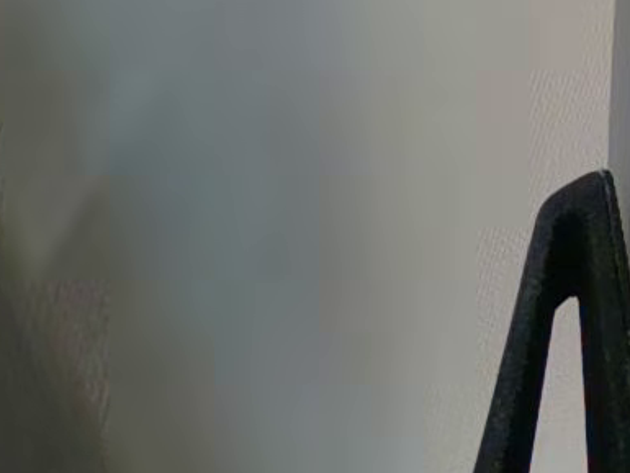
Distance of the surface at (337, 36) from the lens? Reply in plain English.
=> Relative to the camera, the surface at (337, 36) sits at a depth of 19.4 centimetres.
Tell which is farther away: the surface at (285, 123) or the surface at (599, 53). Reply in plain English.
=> Of the surface at (285, 123) and the surface at (599, 53), the more distant from the viewpoint is the surface at (599, 53).
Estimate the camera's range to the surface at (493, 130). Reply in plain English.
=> From the lens, the surface at (493, 130) is about 22.9 centimetres away.
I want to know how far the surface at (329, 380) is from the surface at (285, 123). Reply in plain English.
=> The actual distance between the surface at (329, 380) and the surface at (285, 123) is close to 6.1 centimetres.
